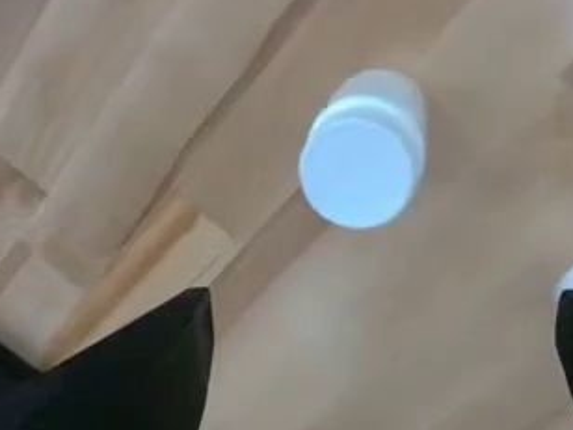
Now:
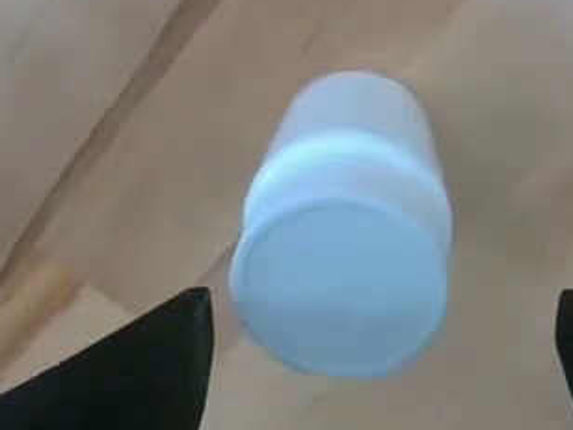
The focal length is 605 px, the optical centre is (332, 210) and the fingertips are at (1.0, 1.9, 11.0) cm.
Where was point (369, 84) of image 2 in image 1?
[389, 79]
